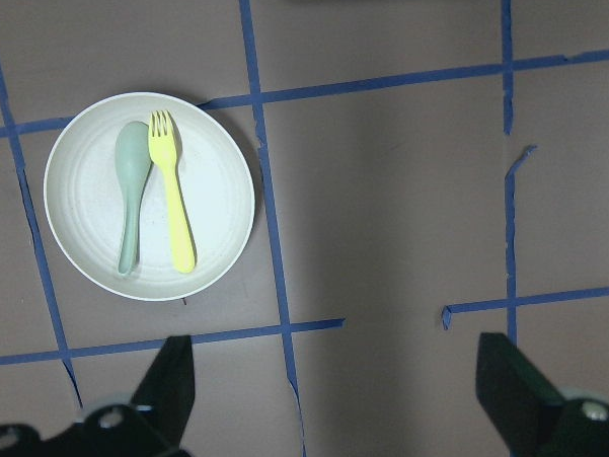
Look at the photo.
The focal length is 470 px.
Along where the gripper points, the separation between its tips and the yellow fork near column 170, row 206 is 31cm.
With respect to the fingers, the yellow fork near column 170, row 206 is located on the left.
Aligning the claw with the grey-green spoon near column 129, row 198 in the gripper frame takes 19cm to the left and 1cm up.
